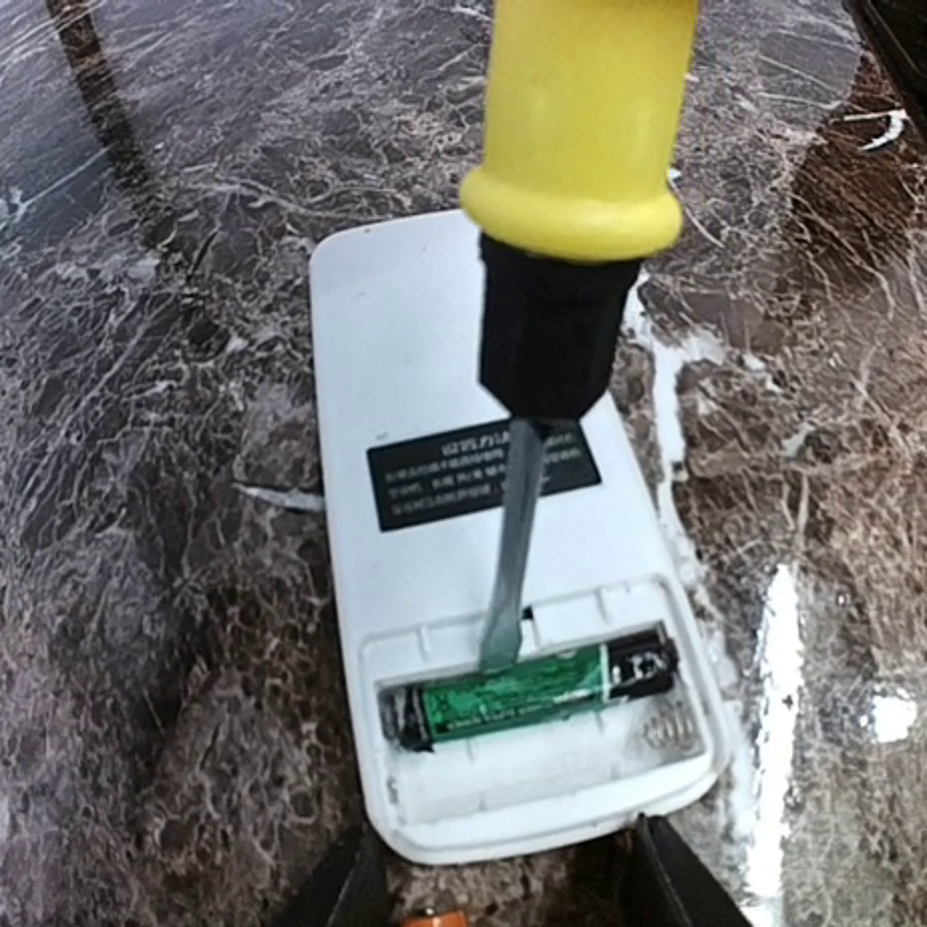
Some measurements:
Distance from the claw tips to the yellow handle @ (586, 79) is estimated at 3.8 in.
